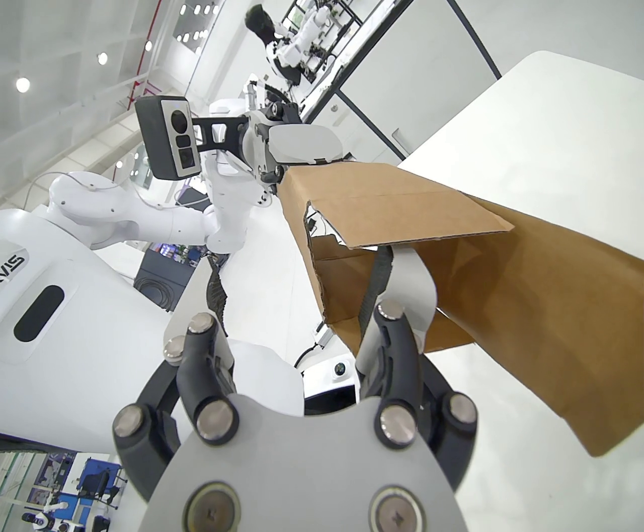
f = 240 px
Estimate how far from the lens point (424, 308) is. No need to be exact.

Around 3 in

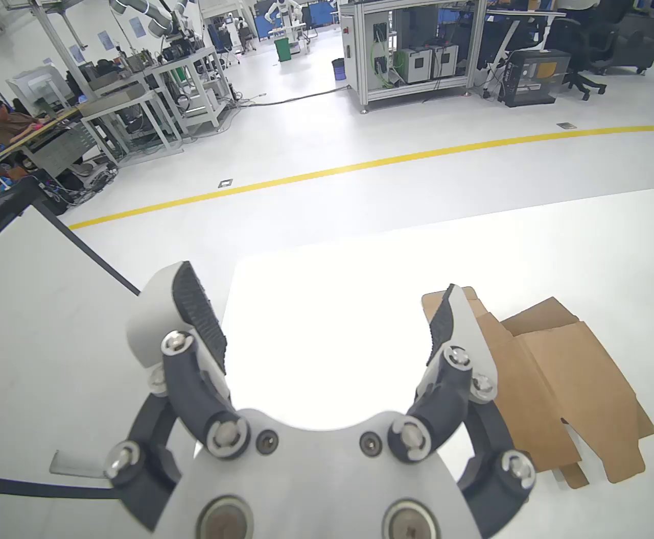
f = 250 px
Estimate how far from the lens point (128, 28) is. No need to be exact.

Around 153 in

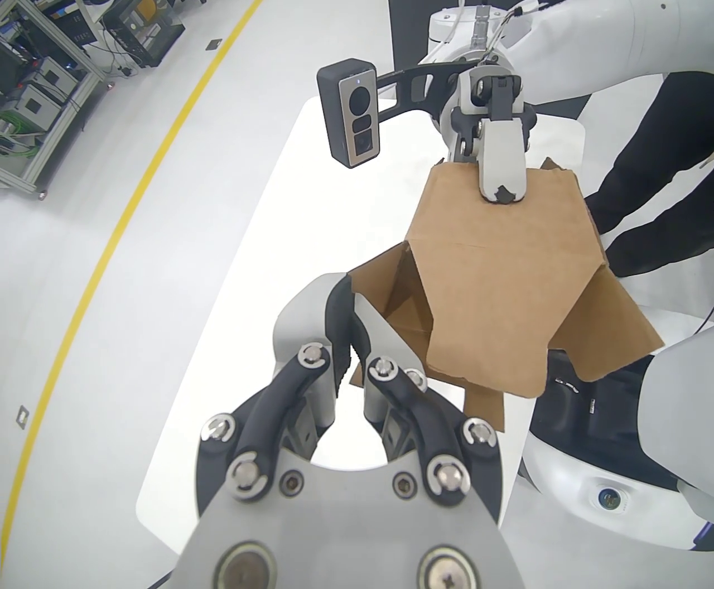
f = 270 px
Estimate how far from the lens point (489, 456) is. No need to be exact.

Around 3 in

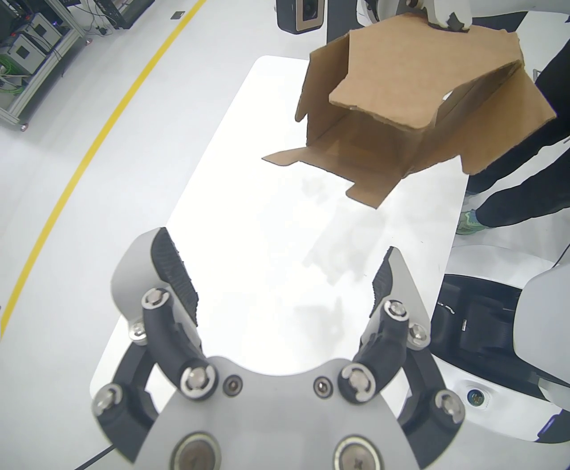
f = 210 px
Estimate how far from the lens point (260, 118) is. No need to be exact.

Around 21 in

